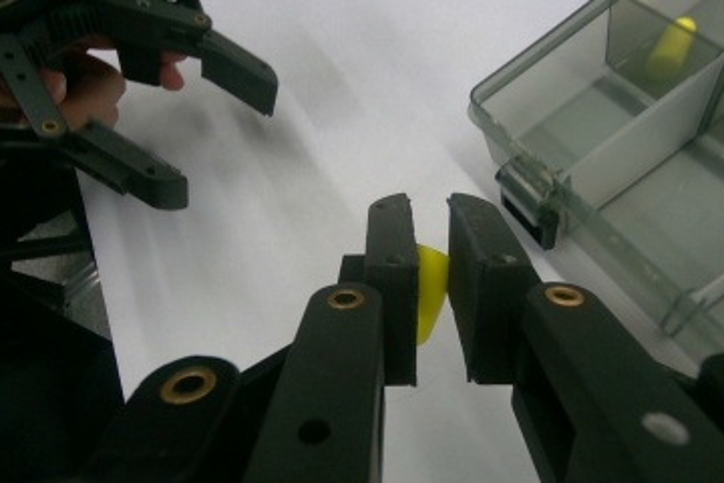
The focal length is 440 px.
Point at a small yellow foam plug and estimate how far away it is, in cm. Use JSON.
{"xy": [666, 61], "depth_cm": 15.4}
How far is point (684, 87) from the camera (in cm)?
13.0
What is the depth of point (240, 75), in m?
0.201
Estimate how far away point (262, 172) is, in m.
0.240
